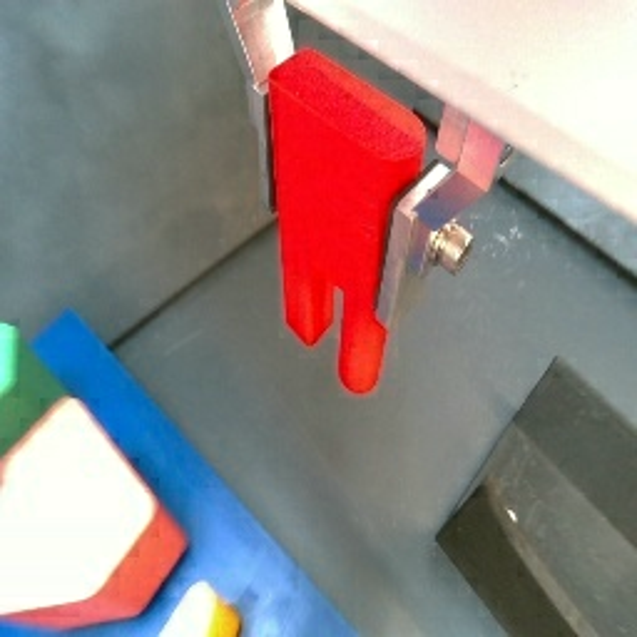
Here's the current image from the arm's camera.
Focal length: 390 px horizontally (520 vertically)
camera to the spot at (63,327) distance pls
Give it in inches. Approximately 8.8 inches.
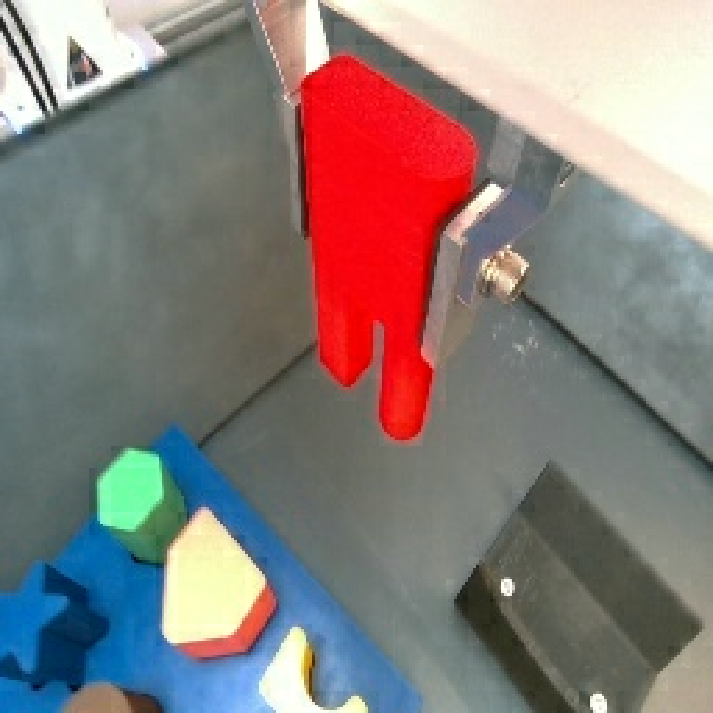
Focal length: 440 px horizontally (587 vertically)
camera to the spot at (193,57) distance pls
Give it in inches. Approximately 13.8 inches.
